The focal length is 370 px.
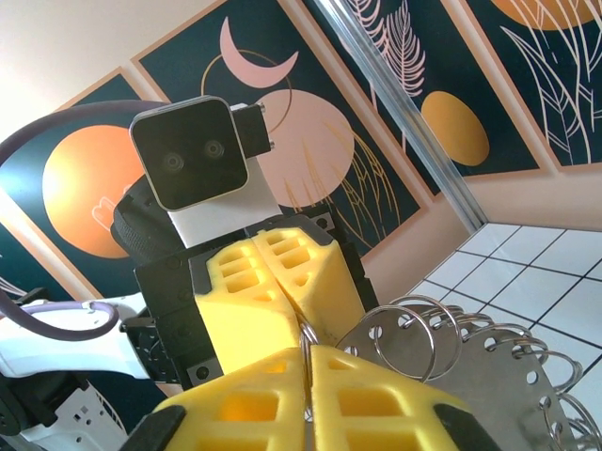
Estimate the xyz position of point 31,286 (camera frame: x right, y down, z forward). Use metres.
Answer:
(-0.521, 0.110, 0.712)

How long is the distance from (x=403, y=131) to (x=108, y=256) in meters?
0.687

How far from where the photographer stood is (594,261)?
21.48 inches

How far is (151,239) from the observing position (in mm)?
234

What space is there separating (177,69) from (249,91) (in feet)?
0.488

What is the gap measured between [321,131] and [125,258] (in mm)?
488

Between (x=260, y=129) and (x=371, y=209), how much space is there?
69.9 cm

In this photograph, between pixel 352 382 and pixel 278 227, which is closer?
pixel 352 382

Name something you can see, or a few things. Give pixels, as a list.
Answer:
- flat metal plate (451, 362)

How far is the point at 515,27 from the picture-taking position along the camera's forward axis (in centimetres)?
51.0

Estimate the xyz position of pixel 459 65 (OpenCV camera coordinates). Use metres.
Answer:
(0.274, -0.284, 0.637)

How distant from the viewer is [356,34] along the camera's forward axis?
2.586ft

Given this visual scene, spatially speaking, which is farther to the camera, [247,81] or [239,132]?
[247,81]

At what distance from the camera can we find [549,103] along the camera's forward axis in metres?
0.545

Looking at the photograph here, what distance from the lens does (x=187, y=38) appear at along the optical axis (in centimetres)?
73.9

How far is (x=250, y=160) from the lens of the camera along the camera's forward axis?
17.5 cm

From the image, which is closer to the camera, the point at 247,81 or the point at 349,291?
the point at 349,291

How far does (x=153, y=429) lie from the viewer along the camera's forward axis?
2.27 inches
